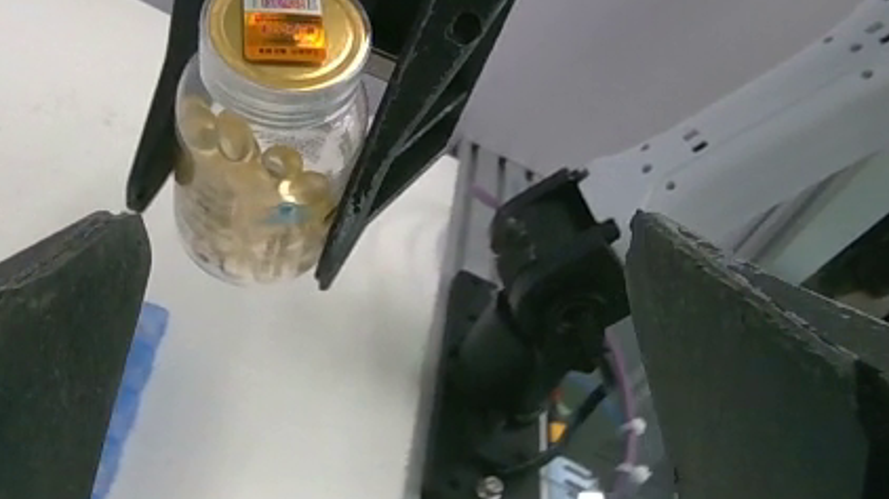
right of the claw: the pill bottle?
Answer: no
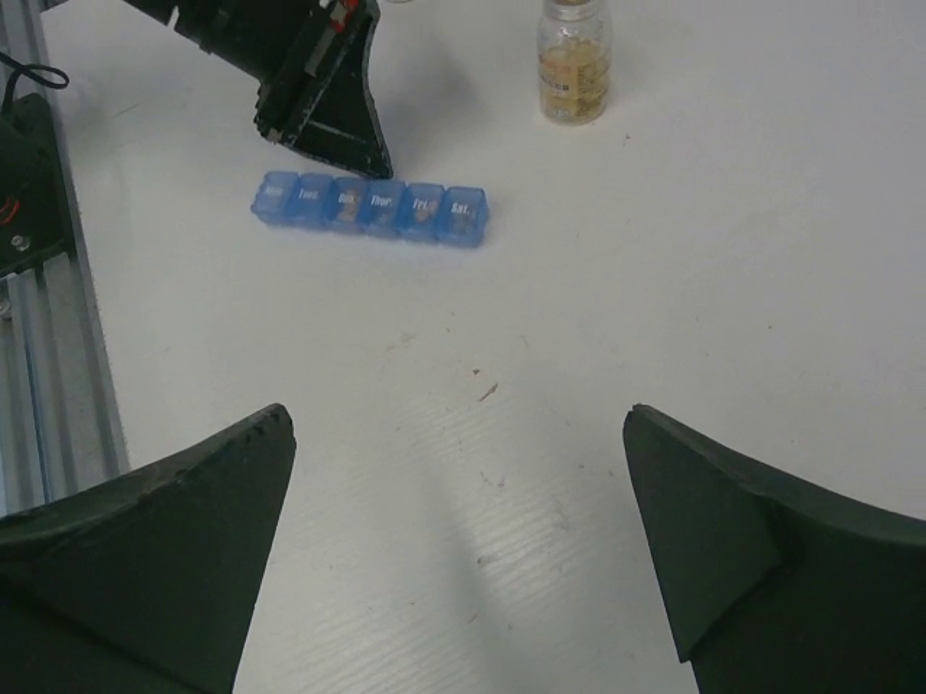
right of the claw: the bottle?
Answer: yes
